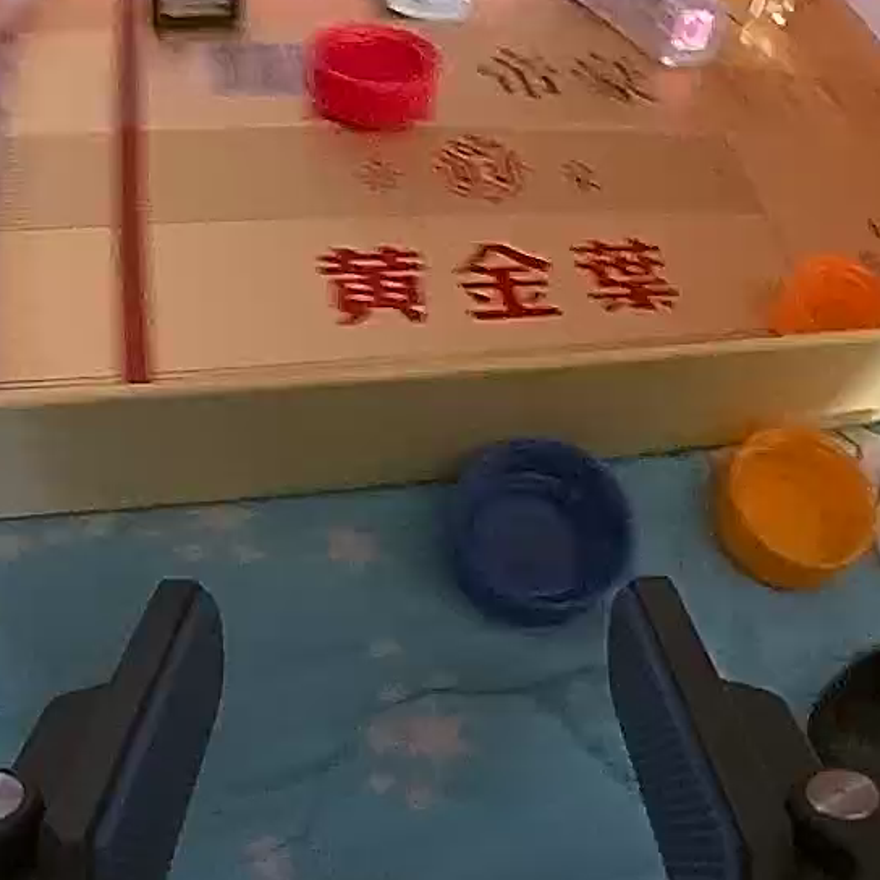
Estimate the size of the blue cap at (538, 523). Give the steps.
Actual size ~ 3.1 cm
Endpoints: (538, 439), (538, 625)
Size in pixels = 625 - 439 = 186 px
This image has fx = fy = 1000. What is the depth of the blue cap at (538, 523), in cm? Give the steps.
Distance from the camera = focal length * actual size / size in pixels = 1000 * 3.1 / 186 = 16.7 cm
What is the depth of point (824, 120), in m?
0.269
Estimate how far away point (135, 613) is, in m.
0.147
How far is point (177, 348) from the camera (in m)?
0.180
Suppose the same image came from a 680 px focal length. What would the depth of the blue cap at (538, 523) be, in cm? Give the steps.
Distance from the camera = focal length * actual size / size in pixels = 680 * 3.1 / 186 = 11.3 cm
